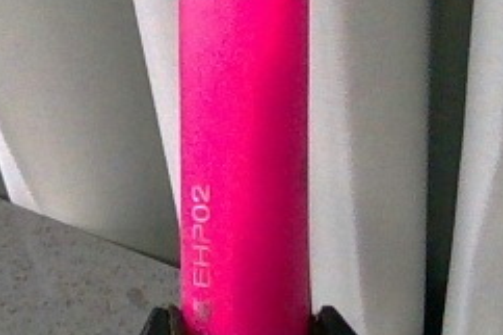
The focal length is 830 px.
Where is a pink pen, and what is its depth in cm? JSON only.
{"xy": [242, 3], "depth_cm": 8.8}
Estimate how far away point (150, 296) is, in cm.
42.2
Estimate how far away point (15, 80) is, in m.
0.41
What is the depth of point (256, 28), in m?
0.09
